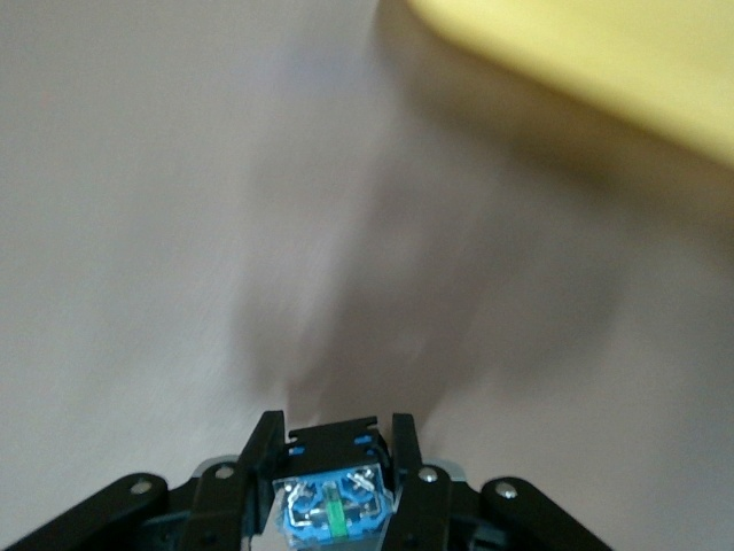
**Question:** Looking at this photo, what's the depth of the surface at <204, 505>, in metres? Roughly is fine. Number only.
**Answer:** 0.10

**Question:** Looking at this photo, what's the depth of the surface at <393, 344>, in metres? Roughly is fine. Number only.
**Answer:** 0.17

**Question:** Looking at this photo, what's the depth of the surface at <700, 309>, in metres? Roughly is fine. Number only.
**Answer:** 0.17

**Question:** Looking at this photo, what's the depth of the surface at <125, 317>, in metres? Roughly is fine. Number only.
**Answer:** 0.17

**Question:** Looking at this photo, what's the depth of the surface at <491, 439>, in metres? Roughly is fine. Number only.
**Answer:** 0.18

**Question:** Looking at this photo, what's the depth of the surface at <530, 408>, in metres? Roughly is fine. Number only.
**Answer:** 0.18

